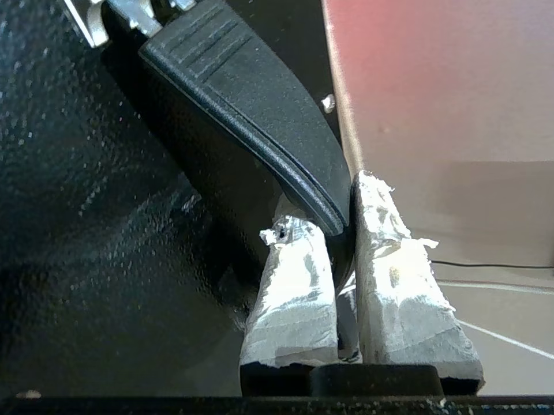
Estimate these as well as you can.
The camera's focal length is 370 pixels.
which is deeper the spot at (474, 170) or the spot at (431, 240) The spot at (431, 240)
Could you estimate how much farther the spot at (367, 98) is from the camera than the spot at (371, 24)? ~60 millimeters
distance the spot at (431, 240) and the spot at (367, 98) ~227 millimeters
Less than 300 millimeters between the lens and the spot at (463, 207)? No
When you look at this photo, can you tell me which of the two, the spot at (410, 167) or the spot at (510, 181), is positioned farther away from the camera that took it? The spot at (410, 167)
